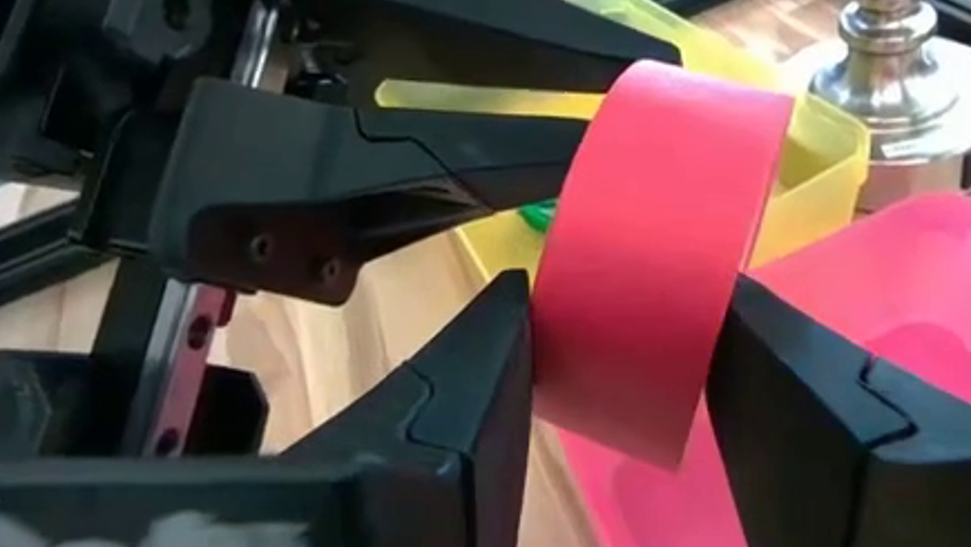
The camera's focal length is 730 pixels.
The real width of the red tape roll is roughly 2cm.
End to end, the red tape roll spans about 5cm.
